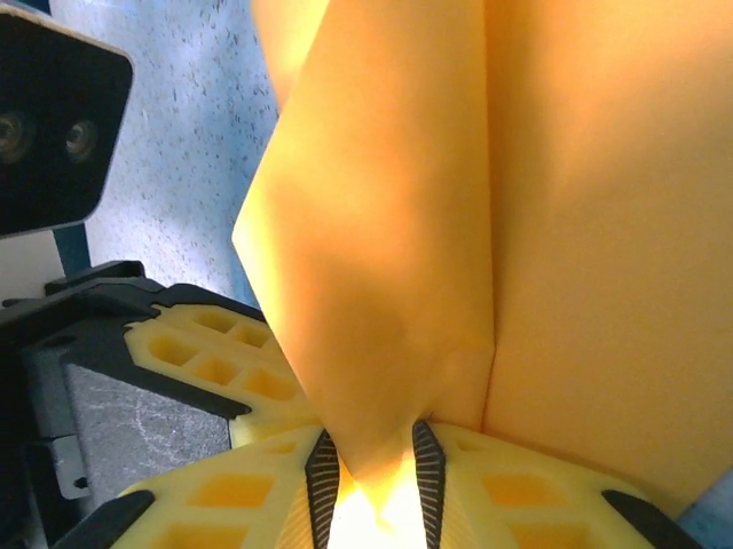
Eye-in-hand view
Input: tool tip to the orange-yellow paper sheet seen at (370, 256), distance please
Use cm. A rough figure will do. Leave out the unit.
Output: 4
